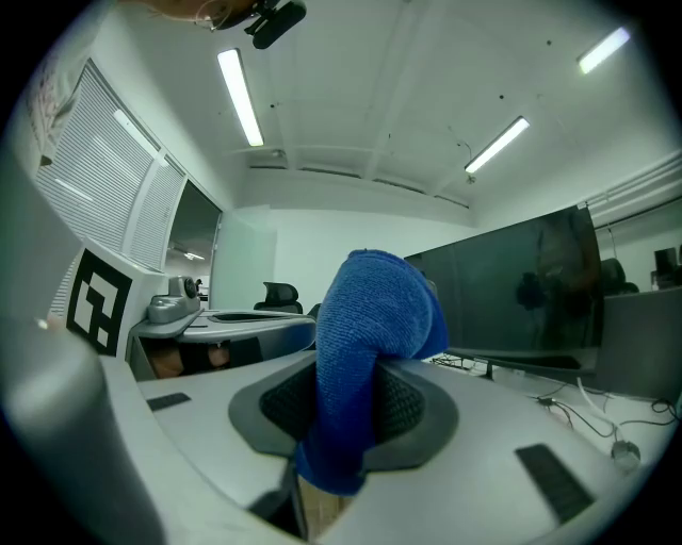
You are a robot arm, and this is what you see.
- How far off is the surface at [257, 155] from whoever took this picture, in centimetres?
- approx. 242.9 centimetres
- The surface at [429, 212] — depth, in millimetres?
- approx. 2966 millimetres
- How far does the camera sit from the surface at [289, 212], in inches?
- approx. 98.3 inches
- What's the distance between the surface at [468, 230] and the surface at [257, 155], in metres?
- approx. 4.625 metres
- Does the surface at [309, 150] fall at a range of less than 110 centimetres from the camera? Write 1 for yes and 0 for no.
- 0
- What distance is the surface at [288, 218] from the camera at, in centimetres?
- approx. 247.1 centimetres
